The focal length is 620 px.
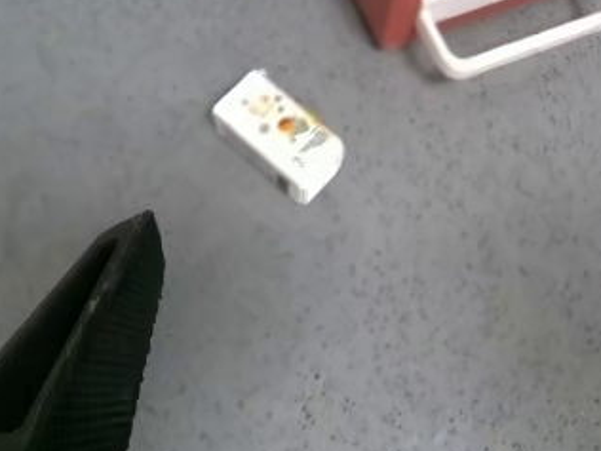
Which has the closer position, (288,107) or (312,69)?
(288,107)

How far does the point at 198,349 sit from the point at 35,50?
0.245 meters

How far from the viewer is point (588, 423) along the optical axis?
1.251ft

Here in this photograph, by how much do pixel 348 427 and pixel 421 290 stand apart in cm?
10.1

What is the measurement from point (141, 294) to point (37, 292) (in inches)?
12.66

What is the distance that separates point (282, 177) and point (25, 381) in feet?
1.037

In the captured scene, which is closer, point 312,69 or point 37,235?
point 37,235

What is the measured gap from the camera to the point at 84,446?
0.087 metres

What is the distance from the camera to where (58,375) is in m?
0.082

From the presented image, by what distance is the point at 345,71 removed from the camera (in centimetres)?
45.3

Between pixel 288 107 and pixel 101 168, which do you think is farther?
pixel 101 168

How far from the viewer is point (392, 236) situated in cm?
41.6

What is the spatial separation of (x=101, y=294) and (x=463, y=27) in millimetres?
431

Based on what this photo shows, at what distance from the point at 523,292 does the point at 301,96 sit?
0.208 metres

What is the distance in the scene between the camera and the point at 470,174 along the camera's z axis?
43.1cm

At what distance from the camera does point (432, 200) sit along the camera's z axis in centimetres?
42.4

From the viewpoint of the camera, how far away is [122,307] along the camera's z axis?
0.102 meters

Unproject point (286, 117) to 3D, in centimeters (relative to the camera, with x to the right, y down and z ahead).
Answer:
(-0.8, -6.8, 39.5)

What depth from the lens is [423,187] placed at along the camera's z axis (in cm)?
42.7

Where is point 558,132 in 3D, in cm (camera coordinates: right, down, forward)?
(19.0, -6.9, 44.2)

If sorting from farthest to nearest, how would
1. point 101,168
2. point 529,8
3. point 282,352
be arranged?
1. point 529,8
2. point 101,168
3. point 282,352

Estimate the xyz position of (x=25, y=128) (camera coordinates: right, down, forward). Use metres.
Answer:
(-0.186, -0.066, 0.435)

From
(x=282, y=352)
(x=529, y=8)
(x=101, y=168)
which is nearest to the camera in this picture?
(x=282, y=352)
